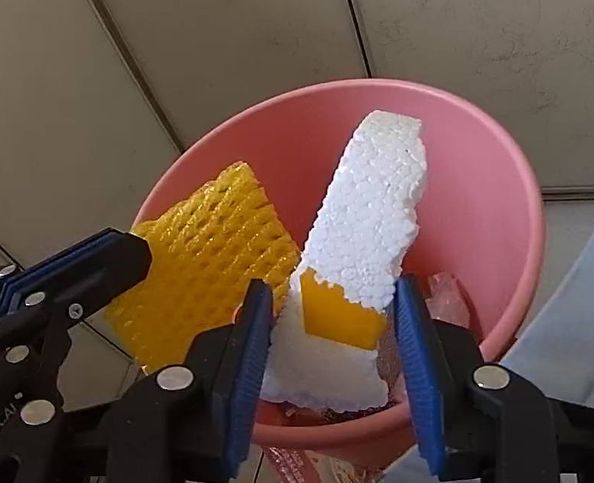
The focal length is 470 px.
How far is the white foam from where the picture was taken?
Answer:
127 millimetres
